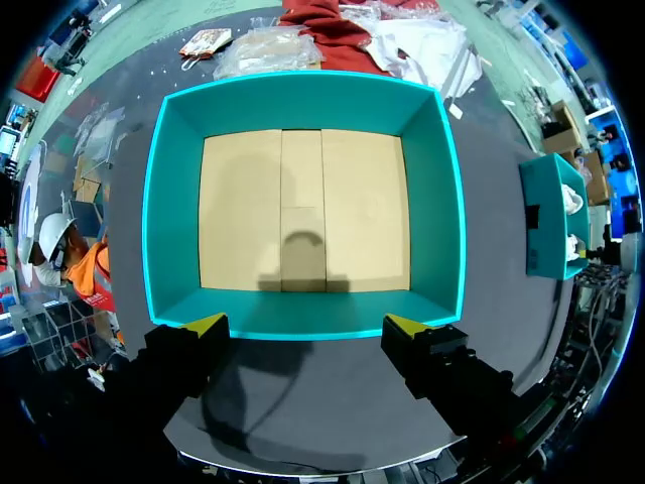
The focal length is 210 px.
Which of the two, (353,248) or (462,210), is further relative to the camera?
(353,248)

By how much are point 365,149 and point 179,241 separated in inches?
12.80

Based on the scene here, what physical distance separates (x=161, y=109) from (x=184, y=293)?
0.267m

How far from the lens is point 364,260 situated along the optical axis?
1.085 feet

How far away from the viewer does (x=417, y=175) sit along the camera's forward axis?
29.1cm

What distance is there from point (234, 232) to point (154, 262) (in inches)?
5.59

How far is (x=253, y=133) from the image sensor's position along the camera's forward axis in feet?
1.050

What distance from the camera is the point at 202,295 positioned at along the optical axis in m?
0.284

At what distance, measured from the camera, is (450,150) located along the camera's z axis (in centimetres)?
19.9

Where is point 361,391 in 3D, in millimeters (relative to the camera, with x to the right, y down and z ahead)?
(91, 297, 338)

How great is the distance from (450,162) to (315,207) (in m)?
0.206

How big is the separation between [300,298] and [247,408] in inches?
11.88

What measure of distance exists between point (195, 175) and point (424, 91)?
367 mm

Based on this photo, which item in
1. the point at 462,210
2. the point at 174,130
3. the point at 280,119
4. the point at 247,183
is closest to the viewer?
the point at 462,210

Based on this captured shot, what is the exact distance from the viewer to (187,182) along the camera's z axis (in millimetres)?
283

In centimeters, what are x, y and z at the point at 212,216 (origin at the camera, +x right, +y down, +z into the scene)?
(-17.0, -4.1, 32.2)

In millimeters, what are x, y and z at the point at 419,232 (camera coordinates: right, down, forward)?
(160, -14, 300)

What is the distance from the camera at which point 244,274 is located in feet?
1.066

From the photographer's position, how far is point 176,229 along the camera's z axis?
0.257 m

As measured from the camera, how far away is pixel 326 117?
0.288 meters

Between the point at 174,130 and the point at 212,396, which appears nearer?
the point at 174,130

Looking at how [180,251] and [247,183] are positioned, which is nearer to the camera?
[180,251]

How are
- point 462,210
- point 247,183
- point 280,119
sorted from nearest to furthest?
point 462,210 < point 280,119 < point 247,183
